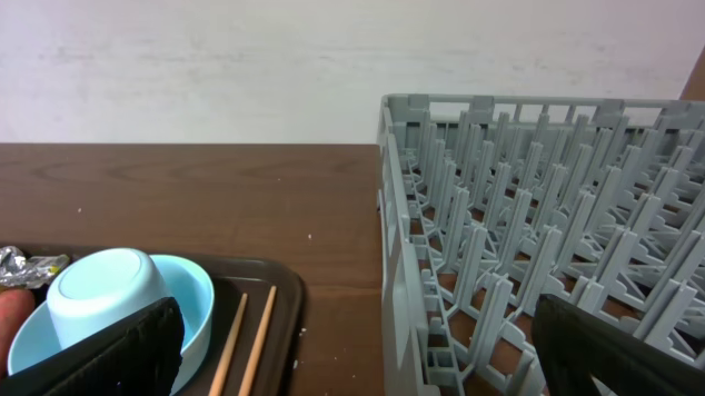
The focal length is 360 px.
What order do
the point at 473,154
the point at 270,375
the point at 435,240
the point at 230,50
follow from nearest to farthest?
the point at 270,375 < the point at 435,240 < the point at 473,154 < the point at 230,50

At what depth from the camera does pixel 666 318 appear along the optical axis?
0.704ft

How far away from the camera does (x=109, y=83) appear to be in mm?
559

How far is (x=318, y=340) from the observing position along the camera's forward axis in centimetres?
28.5

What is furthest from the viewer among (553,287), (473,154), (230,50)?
(230,50)

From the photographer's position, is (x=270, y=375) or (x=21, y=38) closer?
(x=270, y=375)

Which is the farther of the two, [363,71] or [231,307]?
[363,71]

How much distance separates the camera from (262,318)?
293 mm

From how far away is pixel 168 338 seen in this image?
0.291ft

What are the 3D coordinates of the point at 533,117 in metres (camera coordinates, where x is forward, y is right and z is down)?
(0.539, 0.270, -0.121)

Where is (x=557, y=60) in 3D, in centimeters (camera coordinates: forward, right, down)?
(55.7, 31.8, -21.3)

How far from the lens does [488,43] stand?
1.781 feet

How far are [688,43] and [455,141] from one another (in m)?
0.392

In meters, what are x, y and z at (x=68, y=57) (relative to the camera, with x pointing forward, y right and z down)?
(0.538, -0.432, -0.214)

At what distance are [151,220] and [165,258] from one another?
0.156m

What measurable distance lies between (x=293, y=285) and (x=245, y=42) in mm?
389

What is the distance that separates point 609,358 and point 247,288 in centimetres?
29.9

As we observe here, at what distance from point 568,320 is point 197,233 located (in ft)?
1.271

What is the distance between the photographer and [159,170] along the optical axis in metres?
0.525

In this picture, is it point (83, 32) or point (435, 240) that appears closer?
point (435, 240)

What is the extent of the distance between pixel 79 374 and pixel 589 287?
0.235 metres

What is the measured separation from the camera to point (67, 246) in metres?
0.369

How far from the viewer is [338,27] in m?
0.526
